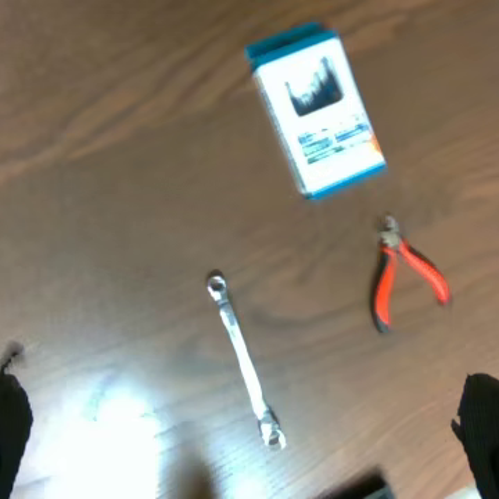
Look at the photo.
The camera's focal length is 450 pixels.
vertical error from the tool axis to the printed blue-and-white box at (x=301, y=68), wrist view: Up by 2.0 inches.
the printed blue-and-white box left or right of hand: Right.
gripper approach offset of the polished steel wrench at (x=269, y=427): 9.2 inches.
